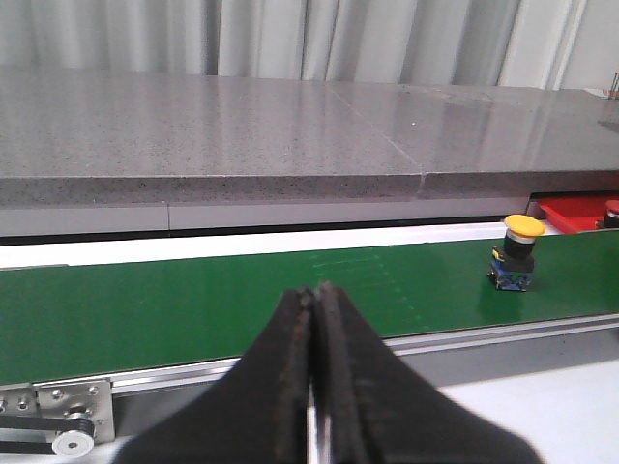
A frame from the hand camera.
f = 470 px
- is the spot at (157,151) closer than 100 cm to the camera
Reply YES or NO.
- YES
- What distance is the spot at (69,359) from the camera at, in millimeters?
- around 369 mm
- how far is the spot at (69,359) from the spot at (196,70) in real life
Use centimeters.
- around 97.2 cm
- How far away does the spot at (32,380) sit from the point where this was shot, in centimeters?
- around 34.8 cm
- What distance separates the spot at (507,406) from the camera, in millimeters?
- around 452 mm
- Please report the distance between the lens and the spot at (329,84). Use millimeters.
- around 1242 mm
